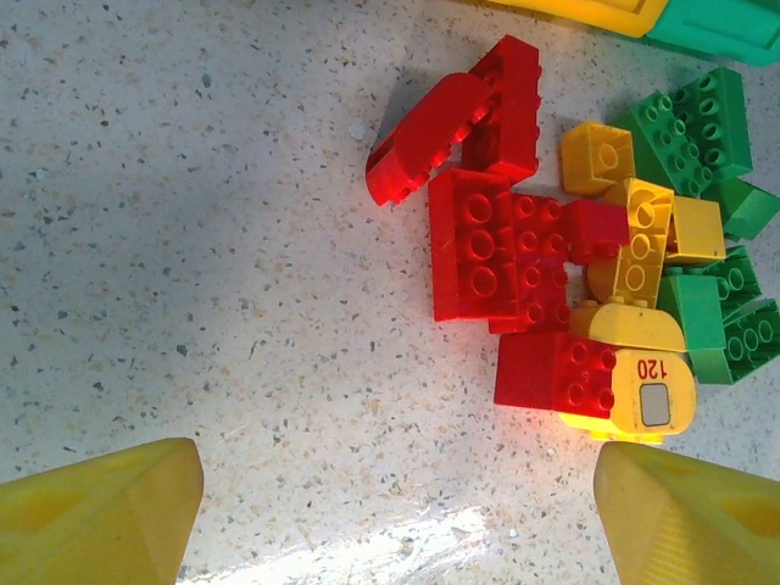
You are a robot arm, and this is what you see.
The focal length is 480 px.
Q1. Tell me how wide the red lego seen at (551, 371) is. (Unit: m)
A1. Roughly 0.031 m.

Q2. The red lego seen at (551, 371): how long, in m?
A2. Estimated 0.047 m.

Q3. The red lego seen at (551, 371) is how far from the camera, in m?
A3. The red lego seen at (551, 371) sits about 0.189 m away.

